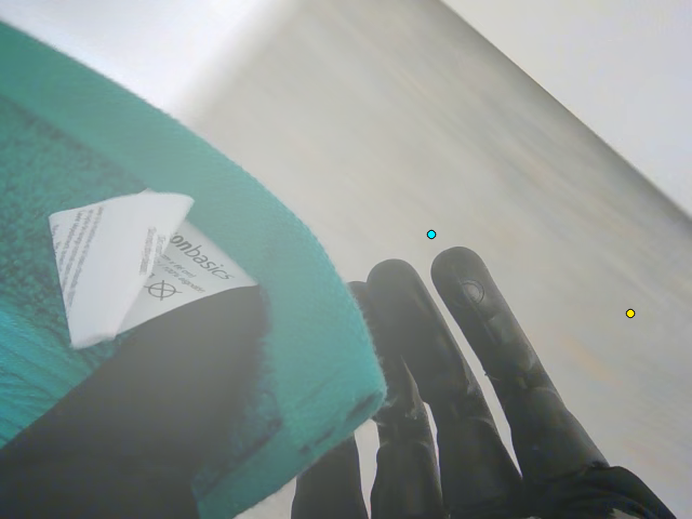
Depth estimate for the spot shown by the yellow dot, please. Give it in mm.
about 534 mm
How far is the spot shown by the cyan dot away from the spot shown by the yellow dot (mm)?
about 272 mm
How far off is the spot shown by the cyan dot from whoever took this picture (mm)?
about 538 mm
